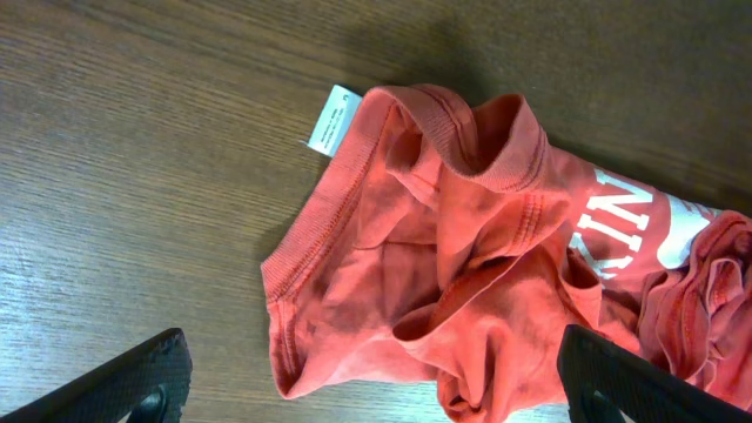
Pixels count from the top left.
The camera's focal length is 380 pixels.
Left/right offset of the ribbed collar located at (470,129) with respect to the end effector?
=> 4.0 cm right
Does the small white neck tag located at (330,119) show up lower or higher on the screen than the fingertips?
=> higher
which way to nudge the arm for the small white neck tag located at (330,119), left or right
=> left
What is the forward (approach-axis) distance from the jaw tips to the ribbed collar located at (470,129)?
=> 9.1 cm
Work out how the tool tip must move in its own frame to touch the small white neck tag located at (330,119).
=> 2.3 cm left, 3.0 cm up, 12.2 cm forward
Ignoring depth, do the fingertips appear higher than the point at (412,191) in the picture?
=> no
